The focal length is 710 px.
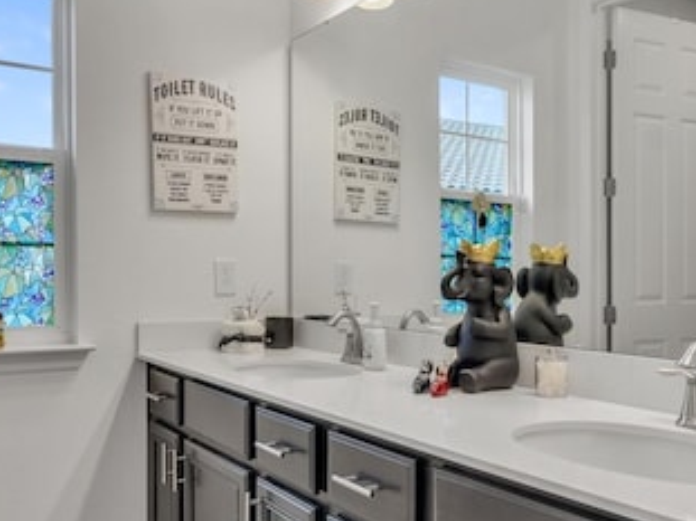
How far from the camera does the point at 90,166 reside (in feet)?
7.57

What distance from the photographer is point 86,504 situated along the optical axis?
2.28 meters

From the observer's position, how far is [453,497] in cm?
112

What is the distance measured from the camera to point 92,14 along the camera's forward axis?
234cm

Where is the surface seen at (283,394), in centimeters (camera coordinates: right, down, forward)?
(-15, 30, 159)

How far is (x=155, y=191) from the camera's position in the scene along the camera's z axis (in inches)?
95.2

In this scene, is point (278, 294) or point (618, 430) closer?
point (618, 430)

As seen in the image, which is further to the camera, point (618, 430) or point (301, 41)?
point (301, 41)

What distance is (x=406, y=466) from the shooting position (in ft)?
3.99

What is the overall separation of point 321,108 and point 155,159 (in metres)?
0.63

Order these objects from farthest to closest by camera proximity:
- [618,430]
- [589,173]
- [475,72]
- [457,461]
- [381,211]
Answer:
[381,211] > [475,72] > [589,173] > [618,430] > [457,461]

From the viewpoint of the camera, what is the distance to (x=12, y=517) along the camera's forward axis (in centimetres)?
215

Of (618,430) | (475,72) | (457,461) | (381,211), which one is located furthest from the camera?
(381,211)

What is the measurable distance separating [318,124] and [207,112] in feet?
1.33

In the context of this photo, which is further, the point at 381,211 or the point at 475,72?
the point at 381,211

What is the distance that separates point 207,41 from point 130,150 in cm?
50

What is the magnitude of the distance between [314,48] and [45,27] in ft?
3.02

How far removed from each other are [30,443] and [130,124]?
109 cm

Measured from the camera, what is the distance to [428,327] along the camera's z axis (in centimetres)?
212

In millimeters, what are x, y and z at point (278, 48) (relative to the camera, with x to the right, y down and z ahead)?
(-267, -805, 2720)

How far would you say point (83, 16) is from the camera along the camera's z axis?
2322 mm

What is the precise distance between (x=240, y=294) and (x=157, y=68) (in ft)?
2.76

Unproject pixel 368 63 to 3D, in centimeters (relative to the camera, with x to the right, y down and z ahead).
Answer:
(6, -66, 241)
